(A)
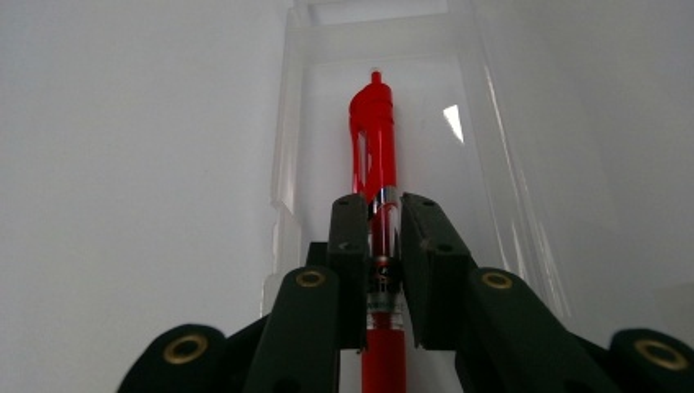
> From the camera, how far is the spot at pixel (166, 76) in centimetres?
16.0
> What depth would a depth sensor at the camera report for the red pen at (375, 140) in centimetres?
10.2
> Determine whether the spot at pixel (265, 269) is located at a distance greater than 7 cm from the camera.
yes
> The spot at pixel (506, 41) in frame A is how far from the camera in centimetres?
14.7
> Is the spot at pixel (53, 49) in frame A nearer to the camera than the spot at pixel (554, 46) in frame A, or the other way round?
spot at pixel (554, 46) in frame A
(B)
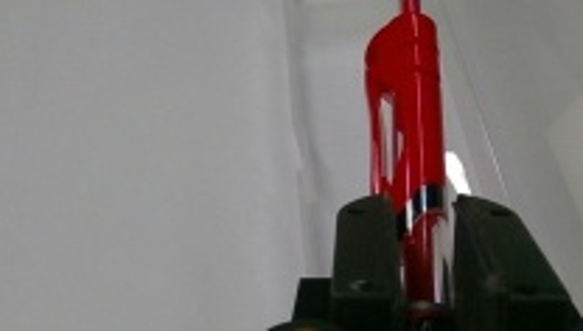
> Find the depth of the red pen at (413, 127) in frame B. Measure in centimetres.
9.7
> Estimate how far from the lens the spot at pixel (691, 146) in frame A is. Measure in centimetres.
11.9
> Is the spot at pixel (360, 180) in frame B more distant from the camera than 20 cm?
yes
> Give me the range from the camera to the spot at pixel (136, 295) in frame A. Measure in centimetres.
11.7
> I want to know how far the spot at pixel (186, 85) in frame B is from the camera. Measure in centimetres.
28.5
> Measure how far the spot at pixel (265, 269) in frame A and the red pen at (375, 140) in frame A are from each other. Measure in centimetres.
5.5
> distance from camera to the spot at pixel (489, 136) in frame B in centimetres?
24.4
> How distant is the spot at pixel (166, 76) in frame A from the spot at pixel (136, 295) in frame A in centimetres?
9.8
